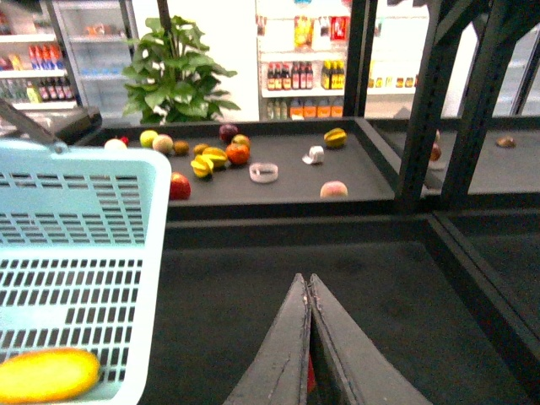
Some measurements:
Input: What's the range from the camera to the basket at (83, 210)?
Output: 44.5 cm
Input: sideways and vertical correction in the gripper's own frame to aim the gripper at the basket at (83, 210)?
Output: Left 25.8 cm, then down 15.8 cm
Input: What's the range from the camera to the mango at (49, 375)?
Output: 36.4 cm
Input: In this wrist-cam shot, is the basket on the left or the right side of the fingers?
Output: Left
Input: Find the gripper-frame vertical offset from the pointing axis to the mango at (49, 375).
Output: Down 27.2 cm
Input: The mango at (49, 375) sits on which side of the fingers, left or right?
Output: Left
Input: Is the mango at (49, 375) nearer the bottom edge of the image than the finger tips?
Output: Yes
